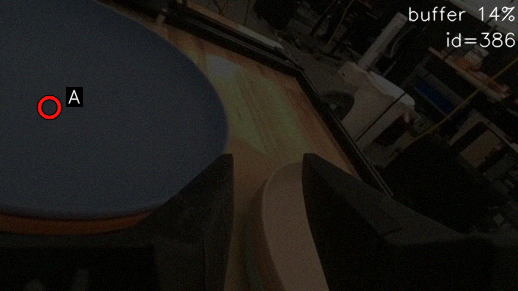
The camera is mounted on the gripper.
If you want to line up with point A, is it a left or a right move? left
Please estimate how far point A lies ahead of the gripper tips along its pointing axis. 10.7 cm
